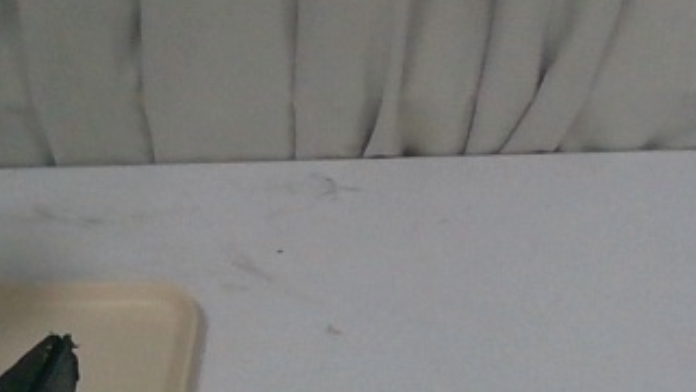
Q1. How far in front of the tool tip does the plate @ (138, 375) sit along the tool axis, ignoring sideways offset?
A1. 9.8 in.

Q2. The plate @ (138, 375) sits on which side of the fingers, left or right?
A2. Left.

